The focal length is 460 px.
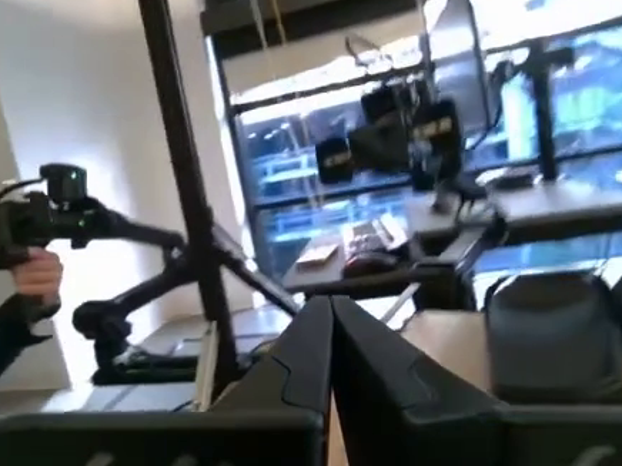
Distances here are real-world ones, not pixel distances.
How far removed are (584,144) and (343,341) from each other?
13.799 feet

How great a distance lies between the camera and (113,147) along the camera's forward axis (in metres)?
3.344

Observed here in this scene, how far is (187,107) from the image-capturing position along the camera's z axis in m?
0.695

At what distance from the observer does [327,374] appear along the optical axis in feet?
0.225

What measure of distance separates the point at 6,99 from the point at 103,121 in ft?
2.276

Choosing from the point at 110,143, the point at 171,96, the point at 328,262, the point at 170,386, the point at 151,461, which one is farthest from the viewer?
the point at 110,143

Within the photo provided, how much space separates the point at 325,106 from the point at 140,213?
1.692m

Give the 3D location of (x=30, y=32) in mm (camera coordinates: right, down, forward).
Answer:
(-1802, -1292, 2866)

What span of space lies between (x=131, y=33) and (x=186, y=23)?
1.475ft

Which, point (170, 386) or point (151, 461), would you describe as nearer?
point (151, 461)

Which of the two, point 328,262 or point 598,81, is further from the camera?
point 598,81

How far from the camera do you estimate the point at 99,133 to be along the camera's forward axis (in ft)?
10.651

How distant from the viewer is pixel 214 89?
3781 millimetres

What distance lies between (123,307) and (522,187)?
113.5 centimetres

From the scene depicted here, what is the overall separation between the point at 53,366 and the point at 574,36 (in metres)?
4.203

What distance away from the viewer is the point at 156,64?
0.665m

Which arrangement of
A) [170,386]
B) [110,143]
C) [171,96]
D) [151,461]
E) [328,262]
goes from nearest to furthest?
[151,461]
[171,96]
[170,386]
[328,262]
[110,143]

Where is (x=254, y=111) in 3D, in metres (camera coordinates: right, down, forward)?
(-0.479, -1.017, 3.881)

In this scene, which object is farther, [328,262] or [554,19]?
[554,19]

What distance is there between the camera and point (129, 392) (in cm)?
84.0

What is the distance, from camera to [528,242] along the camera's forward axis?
38.79 inches

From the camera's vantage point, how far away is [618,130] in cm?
360.1

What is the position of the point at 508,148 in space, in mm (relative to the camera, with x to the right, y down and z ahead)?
(1271, -544, 3064)
